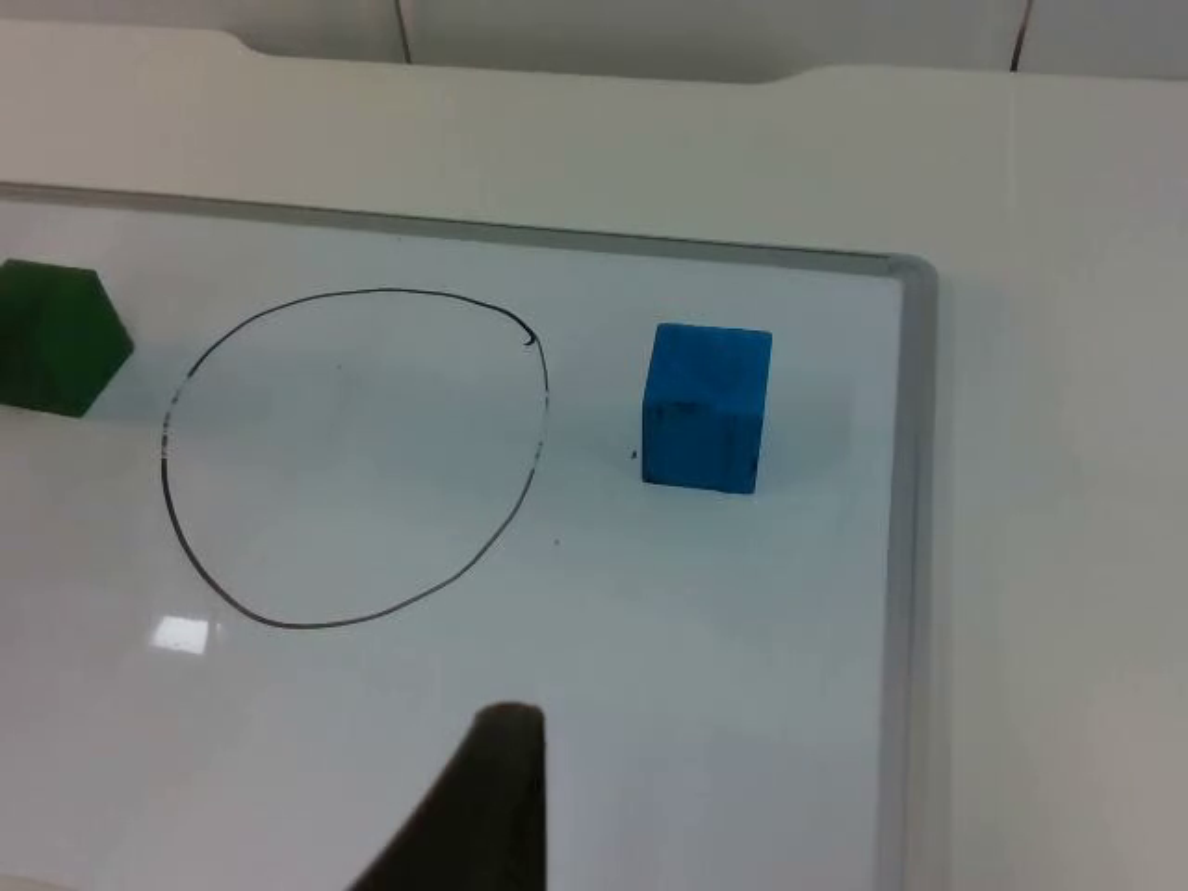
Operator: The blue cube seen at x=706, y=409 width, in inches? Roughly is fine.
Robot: 2 in
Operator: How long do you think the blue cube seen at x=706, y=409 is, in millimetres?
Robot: 68 mm
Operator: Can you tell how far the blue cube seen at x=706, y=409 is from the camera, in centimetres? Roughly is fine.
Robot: 44 cm
